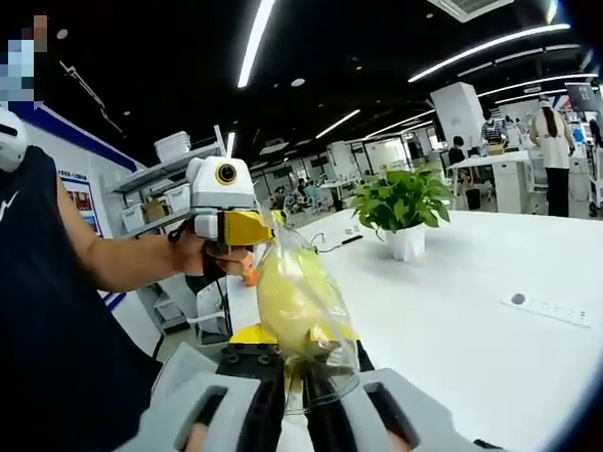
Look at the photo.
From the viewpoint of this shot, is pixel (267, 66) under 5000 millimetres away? yes
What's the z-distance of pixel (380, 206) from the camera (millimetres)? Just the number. 674
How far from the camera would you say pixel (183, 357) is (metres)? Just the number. 0.322
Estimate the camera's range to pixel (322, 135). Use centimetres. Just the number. 570.8
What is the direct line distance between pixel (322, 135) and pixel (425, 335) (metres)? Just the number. 6.044
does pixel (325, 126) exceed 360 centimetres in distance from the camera yes
